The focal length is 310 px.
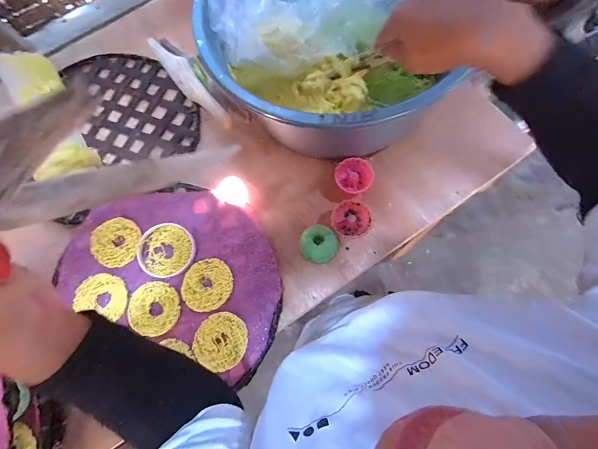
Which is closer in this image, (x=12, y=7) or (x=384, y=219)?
(x=384, y=219)

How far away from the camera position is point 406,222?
1.610 ft

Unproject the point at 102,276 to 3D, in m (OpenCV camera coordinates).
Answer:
(-0.312, 0.082, 0.487)

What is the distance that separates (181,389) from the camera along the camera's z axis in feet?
1.066

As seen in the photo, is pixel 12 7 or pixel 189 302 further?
pixel 12 7

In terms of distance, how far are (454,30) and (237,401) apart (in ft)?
1.441

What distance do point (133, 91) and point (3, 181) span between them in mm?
576

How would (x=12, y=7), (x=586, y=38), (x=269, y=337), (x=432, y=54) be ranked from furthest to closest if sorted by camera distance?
(x=586, y=38), (x=12, y=7), (x=269, y=337), (x=432, y=54)

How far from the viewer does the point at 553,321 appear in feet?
0.720

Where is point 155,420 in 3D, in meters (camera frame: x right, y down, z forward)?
(-0.140, 0.192, 0.299)

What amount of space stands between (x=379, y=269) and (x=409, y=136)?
3.202 feet

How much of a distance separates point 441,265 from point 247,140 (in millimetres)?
1126

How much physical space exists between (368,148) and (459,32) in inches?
11.17

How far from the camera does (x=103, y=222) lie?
0.502m

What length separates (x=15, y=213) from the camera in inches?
7.36

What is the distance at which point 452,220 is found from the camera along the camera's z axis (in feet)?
4.658

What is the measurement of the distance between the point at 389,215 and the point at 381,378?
28.2cm

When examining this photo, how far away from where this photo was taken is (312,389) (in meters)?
0.308

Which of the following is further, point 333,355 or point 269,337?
point 269,337

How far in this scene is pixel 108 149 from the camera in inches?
22.26

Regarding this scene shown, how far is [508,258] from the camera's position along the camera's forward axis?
1.323m

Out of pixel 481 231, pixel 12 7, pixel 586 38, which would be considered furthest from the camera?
pixel 481 231

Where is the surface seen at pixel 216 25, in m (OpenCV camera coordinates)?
(-0.122, -0.294, 0.453)
